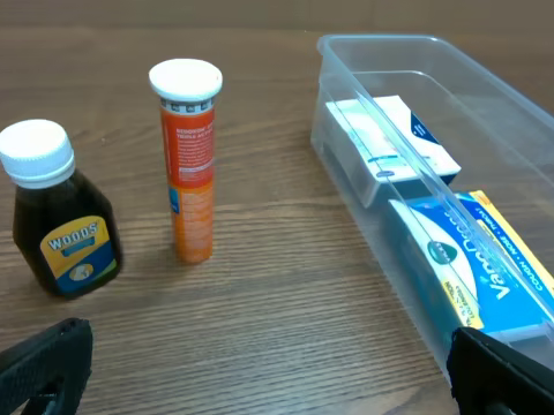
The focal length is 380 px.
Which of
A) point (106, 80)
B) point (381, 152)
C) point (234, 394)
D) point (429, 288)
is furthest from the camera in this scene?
point (106, 80)

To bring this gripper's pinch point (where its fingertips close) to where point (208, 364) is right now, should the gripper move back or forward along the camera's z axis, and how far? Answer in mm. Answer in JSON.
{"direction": "forward", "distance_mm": 121}

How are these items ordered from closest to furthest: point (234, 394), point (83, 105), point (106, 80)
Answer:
point (234, 394) < point (83, 105) < point (106, 80)

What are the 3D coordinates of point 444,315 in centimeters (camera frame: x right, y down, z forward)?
(10.3, 6.6, 23.1)

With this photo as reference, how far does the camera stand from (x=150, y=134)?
358 millimetres

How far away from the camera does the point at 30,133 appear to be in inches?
6.72

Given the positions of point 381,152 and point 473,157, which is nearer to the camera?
point 381,152

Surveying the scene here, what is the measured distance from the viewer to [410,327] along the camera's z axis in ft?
0.818

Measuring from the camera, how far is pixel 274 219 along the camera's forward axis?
0.301 m

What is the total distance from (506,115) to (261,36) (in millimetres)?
369

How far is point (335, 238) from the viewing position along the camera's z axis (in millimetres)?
296

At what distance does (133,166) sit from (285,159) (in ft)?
0.450

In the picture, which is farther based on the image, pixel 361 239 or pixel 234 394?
pixel 361 239

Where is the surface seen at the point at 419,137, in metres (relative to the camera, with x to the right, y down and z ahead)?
(0.123, -0.060, 0.326)

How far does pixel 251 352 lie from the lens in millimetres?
224

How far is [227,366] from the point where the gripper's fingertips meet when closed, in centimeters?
13.7

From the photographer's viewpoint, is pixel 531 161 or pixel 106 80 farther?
pixel 106 80

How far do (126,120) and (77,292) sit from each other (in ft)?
0.649

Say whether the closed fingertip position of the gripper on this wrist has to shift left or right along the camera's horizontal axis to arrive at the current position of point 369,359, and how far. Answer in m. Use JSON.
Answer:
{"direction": "right", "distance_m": 0.060}

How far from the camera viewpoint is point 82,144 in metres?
0.335

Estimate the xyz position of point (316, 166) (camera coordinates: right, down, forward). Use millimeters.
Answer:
(37, -38, 354)

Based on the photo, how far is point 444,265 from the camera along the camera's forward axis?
240 mm

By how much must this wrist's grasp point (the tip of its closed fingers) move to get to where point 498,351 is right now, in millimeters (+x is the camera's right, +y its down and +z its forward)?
(49, -4, -16)

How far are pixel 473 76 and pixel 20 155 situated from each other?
1.096ft

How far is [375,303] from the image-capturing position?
259 mm

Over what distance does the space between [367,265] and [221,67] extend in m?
0.320

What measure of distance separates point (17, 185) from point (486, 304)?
256 millimetres
